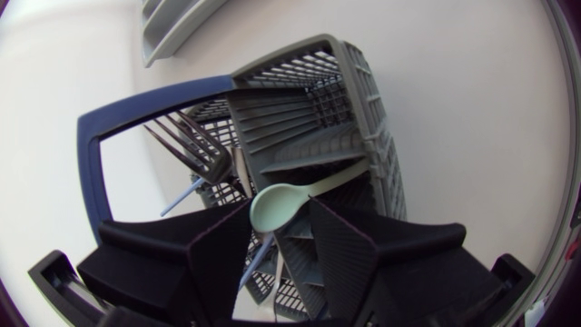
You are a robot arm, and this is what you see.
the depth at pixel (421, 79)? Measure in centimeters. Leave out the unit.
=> 15.1
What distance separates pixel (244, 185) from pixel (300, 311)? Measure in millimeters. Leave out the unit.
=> 149
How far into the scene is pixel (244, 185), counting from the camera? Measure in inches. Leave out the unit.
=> 5.6
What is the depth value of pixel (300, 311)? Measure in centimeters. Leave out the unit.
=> 16.2
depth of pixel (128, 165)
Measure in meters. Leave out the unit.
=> 0.481
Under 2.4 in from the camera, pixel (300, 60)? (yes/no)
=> no
